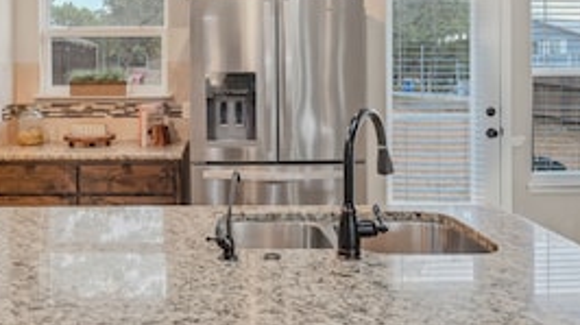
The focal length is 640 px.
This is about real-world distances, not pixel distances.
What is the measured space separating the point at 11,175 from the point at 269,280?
103 inches

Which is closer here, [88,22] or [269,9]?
[269,9]

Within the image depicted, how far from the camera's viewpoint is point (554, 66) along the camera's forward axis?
178 inches

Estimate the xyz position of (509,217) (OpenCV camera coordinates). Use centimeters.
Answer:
(65, 15, 206)

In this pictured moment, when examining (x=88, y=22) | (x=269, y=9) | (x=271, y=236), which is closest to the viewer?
(x=271, y=236)

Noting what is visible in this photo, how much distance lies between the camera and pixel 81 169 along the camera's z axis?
3519 mm

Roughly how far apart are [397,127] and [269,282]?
10.6 feet

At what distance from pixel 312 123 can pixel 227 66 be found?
56cm

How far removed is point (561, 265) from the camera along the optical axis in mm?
1552

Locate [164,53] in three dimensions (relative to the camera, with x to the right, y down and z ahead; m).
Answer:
(-0.87, -0.75, 4.27)

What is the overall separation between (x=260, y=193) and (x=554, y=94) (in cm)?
227

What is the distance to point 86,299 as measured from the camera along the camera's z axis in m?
1.20

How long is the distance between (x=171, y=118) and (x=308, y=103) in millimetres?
1156

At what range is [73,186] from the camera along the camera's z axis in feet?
11.5

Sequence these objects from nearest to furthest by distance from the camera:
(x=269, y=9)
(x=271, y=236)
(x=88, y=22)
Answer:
(x=271, y=236) → (x=269, y=9) → (x=88, y=22)

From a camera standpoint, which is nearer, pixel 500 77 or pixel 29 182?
pixel 29 182

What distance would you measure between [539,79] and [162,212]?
3328 mm

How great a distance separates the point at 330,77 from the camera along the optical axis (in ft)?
11.7

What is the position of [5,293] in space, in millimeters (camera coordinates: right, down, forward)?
(-558, 254, 1222)

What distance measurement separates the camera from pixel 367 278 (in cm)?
141

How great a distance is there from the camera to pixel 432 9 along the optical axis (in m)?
4.40

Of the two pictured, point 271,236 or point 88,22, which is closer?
point 271,236

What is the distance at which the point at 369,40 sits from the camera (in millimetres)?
3916
